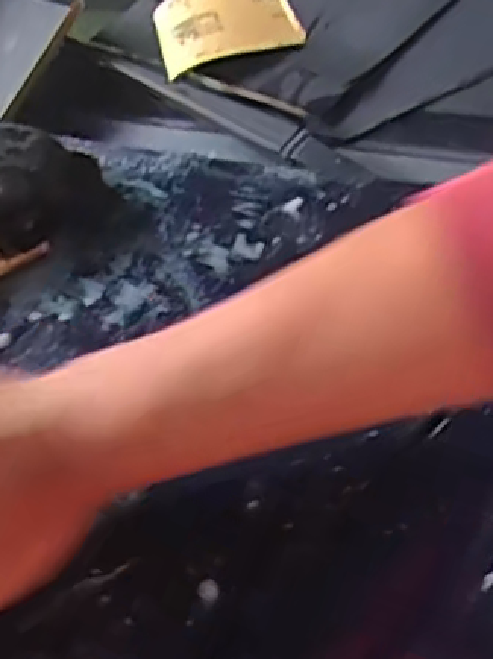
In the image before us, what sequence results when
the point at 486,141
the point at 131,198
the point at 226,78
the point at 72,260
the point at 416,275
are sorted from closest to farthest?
the point at 416,275 < the point at 72,260 < the point at 131,198 < the point at 486,141 < the point at 226,78

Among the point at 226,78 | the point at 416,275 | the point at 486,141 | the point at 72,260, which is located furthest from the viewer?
the point at 226,78

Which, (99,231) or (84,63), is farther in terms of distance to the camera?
(84,63)

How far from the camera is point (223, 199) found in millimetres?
600

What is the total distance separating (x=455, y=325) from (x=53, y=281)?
0.270 metres

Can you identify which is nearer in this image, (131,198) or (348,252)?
(348,252)

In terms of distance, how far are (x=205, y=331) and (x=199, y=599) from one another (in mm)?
100

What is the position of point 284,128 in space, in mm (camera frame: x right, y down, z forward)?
(28, -152, 697)

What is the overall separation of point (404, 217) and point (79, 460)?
147mm

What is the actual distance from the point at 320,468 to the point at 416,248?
0.112 meters

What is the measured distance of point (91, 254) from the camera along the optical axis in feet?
1.820

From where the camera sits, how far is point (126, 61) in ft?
2.772

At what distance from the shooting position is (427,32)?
0.728 metres

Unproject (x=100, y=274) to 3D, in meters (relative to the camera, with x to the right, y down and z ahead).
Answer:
(-0.084, -0.032, 0.531)

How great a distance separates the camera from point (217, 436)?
342 millimetres

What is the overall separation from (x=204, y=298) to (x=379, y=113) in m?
0.316

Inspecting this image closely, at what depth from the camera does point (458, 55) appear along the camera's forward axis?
73.4 cm

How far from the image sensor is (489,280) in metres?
0.320

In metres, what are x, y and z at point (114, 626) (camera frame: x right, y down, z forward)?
(-0.048, 0.108, 0.335)

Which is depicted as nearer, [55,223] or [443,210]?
[443,210]

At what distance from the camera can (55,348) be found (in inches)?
18.39

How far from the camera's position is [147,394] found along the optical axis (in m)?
0.331

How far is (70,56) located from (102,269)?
423 millimetres
